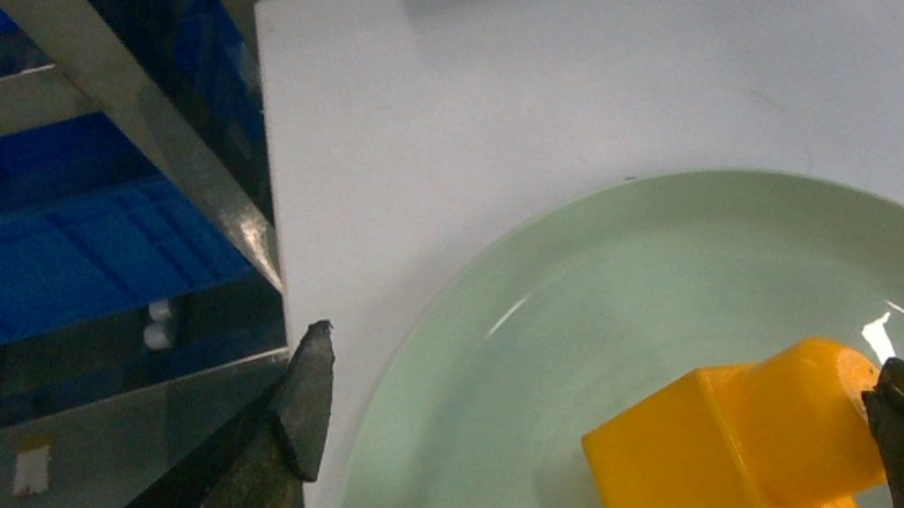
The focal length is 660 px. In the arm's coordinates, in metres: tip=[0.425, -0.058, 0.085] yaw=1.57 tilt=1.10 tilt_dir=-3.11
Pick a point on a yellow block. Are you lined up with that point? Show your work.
Yellow block: at (751, 502)
Where the gripper would land, going straight down: (596, 468)
Offset right in the image ≈ 0.026 m
Offset up in the image ≈ -0.013 m
Image right, in the arm's axes = (cos(yaw), sin(yaw)) = (cos(1.57), sin(1.57)) = (0.001, 1.000)
Image up, in the arm's axes = (-sin(yaw), cos(yaw)) = (-1.000, 0.001)
Move = offset right × image right + offset up × image up = 0.026 × (0.001, 1.000) + (-0.013) × (-1.000, 0.001) = (0.013, 0.026) m
Target = tip + move = (0.425, -0.058) + (0.013, 0.026) = (0.438, -0.032) m
Distance to move = √(0.013² + 0.026²) = 0.029 m
Lined up (within 0.02 m)? 0.029 ≥ 0.02, so no
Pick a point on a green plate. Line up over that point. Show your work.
Green plate: at (487, 490)
Where the gripper would land, going straight down: (596, 468)
Offset right in the image ≈ -0.026 m
Offset up in the image ≈ 0.000 m
Image right, in the arm's axes = (cos(yaw), sin(yaw)) = (cos(1.57), sin(1.57)) = (0.001, 1.000)
Image up, in the arm's axes = (-sin(yaw), cos(yaw)) = (-1.000, 0.001)
Move = offset right × image right + offset up × image up = -0.026 × (0.001, 1.000) + 0.000 × (-1.000, 0.001) = (0.000, -0.026) m
Target = tip + move = (0.425, -0.058) + (0.000, -0.026) = (0.425, -0.084) m
Distance to move = √(0.000² + (-0.026)²) = 0.026 m
Lined up before the move (within 0.02 m)? 0.026 ≥ 0.02, so no
